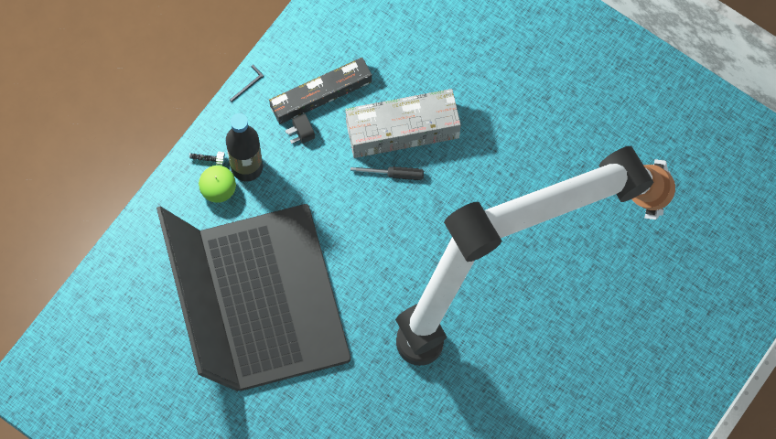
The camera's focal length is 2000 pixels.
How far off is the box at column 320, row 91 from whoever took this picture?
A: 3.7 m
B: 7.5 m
A
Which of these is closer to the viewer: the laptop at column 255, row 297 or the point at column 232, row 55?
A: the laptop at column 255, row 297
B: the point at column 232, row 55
A
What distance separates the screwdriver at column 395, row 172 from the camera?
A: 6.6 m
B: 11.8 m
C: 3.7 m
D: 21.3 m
C
